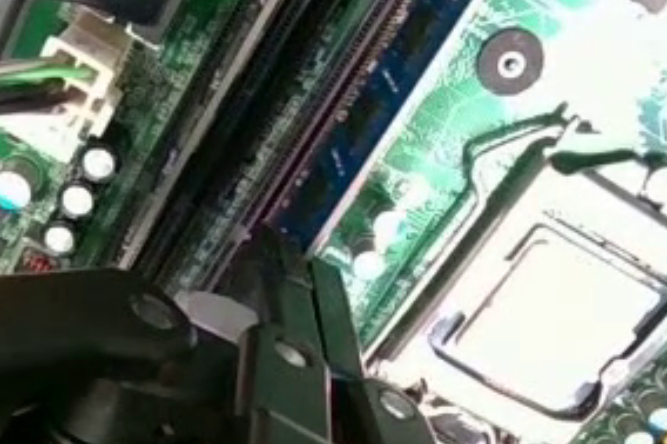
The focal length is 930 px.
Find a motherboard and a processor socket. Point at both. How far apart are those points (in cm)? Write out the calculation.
Motherboard: at (618, 135), depth ≈ 17.3 cm
Processor socket: at (571, 278), depth ≈ 18.3 cm
Difference in the image plane ≈ 2.6 cm
Depth difference = 18.3 - 17.3 = 1.0 cm
Total distance = sqrt(difference in the image plane^2 + depth difference^2) = sqrt(2.6^2 + 1.0^2) = 2.8 cm
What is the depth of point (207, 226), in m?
0.183
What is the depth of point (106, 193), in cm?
17.7
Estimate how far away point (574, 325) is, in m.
0.188
